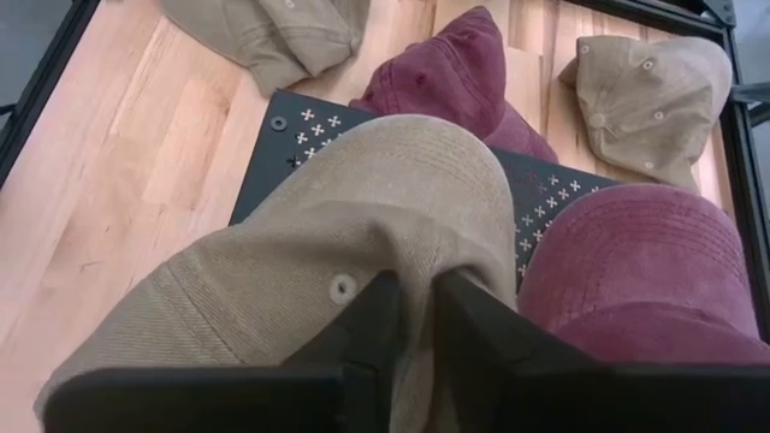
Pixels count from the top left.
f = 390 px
- Pulled directly away from the camera, would the tan hat at pixel x=651, y=85 lead the way ahead of the pale beige hat at pixel x=394, y=203?
- yes
- To get the tan hat at pixel x=651, y=85 closer to the gripper, should someone slide it left or right in the camera image?
- left
- Which way should the gripper move sideways to bump into the tan hat at pixel x=651, y=85, right or left, from the camera's view?
- right
- If the camera faces along -z, as in OpenGL, which would have the smaller z coordinate, the tan hat at pixel x=651, y=85 or the pale beige hat at pixel x=394, y=203?
- the tan hat
